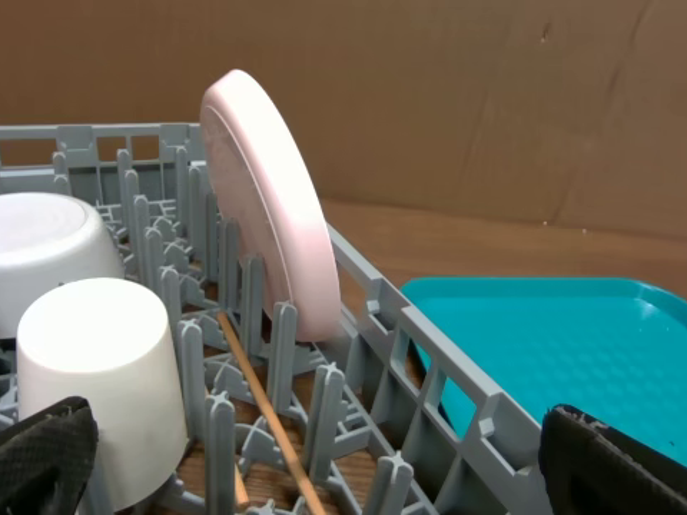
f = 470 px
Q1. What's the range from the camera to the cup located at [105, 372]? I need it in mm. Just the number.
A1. 157

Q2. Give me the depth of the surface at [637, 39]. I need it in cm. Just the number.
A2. 52.3

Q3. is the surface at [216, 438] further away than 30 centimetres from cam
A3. no

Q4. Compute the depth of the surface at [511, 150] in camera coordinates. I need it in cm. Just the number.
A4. 59.1

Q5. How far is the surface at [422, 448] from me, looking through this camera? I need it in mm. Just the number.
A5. 248

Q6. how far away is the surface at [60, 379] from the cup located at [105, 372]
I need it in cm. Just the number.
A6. 1.4

